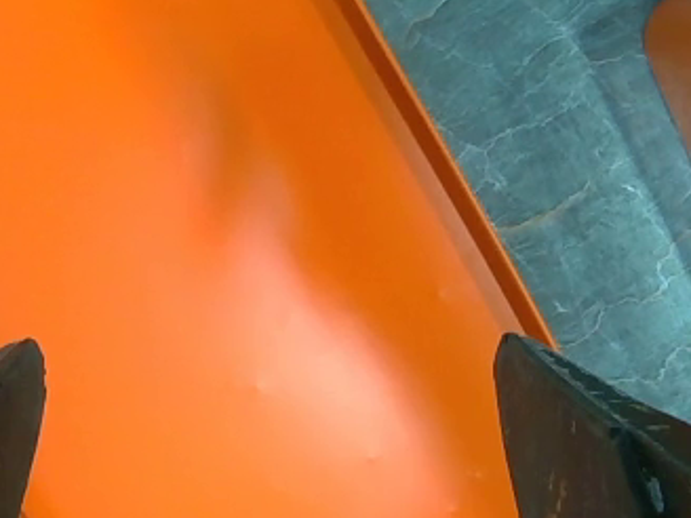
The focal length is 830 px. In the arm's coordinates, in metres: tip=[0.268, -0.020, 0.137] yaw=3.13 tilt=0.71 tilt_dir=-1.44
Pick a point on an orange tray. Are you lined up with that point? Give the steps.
Orange tray: at (66, 91)
Spot straight below the gripper: (320, 241)
Offset right in the image ≈ -0.084 m
Offset up in the image ≈ 0.049 m
Image right, in the arm's axes = (cos(yaw), sin(yaw)) = (cos(3.13), sin(3.13)) = (-1.000, 0.012)
Image up, in the arm's axes = (-sin(yaw), cos(yaw)) = (-0.012, -1.000)
Move = offset right · image right + offset up · image up = -0.084 · (-1.000, 0.012) + 0.049 · (-0.012, -1.000) = (0.083, -0.050) m
New position = tip + move = (0.268, -0.020) + (0.083, -0.050) = (0.351, -0.070) m
Length of the move = √(0.083² + (-0.050)²) = 0.097 m
Lined up (within 0.02 m)? 0.097 ≥ 0.02, so no
